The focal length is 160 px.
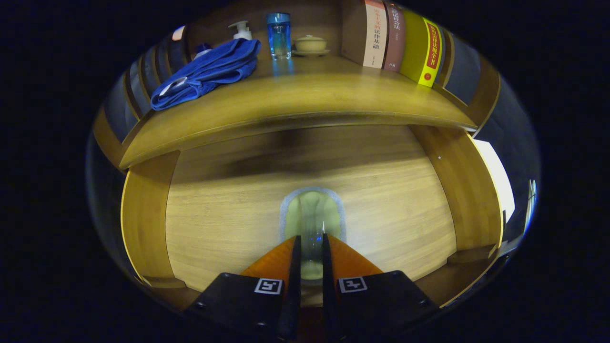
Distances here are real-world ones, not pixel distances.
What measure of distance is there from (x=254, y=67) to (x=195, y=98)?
121mm

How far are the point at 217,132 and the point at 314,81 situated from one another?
12.2cm

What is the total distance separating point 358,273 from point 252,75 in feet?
0.926

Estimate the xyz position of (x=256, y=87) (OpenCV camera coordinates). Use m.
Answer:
(-0.061, -0.118, 0.142)

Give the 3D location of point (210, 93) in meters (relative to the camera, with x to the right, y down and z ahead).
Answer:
(-0.133, -0.130, 0.148)

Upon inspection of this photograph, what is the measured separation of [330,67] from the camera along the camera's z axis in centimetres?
18.3

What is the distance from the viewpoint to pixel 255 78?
162mm

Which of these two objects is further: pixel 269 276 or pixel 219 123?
pixel 219 123

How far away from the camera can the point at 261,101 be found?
0.124m

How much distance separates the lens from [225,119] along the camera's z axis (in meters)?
0.112

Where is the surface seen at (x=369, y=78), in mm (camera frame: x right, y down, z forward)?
(82, -157, 160)

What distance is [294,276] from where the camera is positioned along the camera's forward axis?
7.8 centimetres

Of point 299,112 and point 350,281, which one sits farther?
point 299,112

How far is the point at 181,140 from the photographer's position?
0.105m

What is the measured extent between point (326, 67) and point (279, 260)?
0.284 metres

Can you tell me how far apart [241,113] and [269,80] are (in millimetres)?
83

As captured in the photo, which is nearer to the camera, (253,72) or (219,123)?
(219,123)

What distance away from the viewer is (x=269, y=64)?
20.4 centimetres

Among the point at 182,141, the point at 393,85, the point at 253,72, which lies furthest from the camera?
the point at 253,72

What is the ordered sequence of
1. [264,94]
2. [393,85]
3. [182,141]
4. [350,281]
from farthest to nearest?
[393,85] → [264,94] → [182,141] → [350,281]

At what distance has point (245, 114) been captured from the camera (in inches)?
4.50

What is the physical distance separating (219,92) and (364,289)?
254 millimetres

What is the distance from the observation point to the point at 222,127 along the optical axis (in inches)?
4.21
